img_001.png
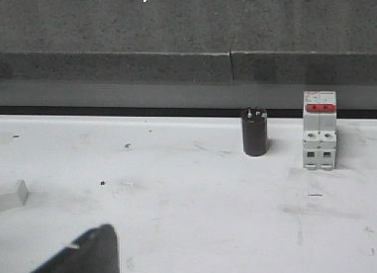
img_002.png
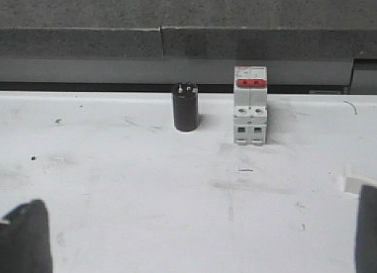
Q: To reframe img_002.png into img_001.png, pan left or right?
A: left
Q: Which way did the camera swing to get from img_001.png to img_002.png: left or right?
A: right
